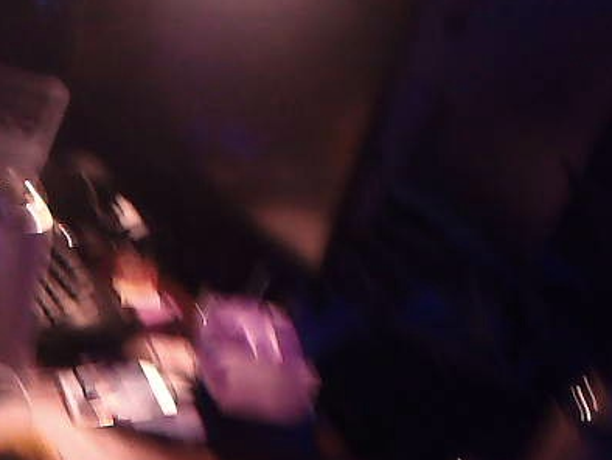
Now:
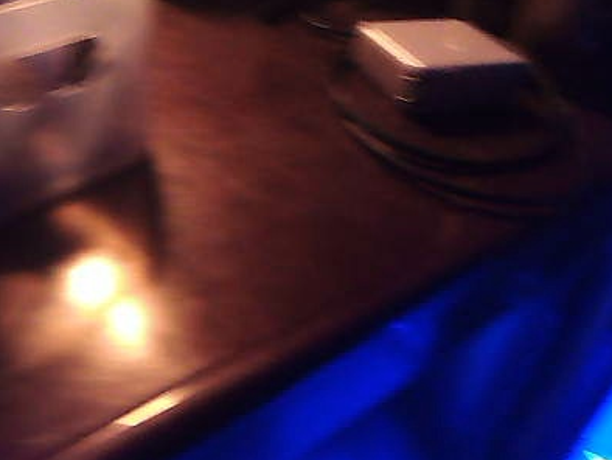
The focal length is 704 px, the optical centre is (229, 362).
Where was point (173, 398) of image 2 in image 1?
out of view
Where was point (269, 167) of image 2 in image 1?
out of view
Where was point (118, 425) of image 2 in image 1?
out of view
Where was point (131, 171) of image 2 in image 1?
out of view
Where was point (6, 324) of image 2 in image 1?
out of view
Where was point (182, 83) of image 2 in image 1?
out of view
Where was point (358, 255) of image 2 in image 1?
out of view
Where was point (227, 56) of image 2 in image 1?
out of view
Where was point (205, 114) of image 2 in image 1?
out of view
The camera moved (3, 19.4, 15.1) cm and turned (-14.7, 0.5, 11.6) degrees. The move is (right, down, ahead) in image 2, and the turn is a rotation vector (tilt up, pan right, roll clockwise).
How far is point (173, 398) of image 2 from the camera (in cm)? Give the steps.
Same point in image 1: out of view, so can't triangulate
Estimated depth ≈ 24.0 cm
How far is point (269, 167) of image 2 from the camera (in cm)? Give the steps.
Same point in image 1: out of view, so can't triangulate
Estimated depth ≈ 36.5 cm
